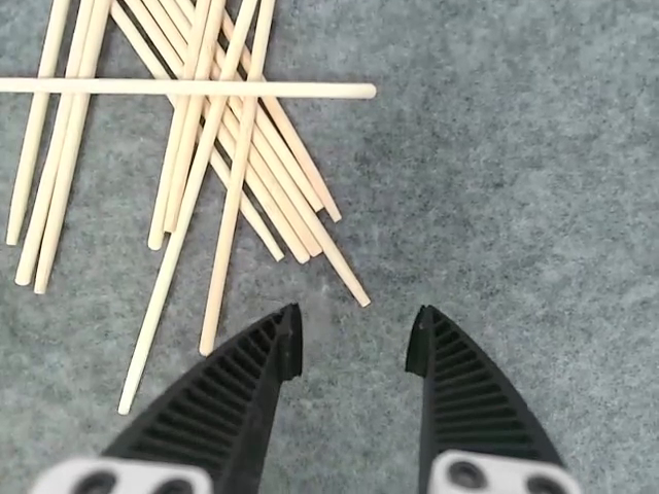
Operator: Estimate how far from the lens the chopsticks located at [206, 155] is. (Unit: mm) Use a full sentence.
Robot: In this image, the depth of the chopsticks located at [206, 155] is roughly 199mm.
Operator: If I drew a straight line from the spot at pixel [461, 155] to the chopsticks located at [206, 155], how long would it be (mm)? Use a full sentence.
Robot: The distance of the spot at pixel [461, 155] from the chopsticks located at [206, 155] is about 110mm.
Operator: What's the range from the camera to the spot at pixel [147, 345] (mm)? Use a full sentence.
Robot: Looking through the camera, the spot at pixel [147, 345] is about 199mm away.
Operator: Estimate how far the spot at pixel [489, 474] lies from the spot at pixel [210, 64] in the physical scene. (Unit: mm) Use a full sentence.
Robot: As the crow flies, the spot at pixel [210, 64] to the spot at pixel [489, 474] is 186mm.
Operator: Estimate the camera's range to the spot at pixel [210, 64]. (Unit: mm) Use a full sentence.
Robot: The depth of the spot at pixel [210, 64] is 200mm.
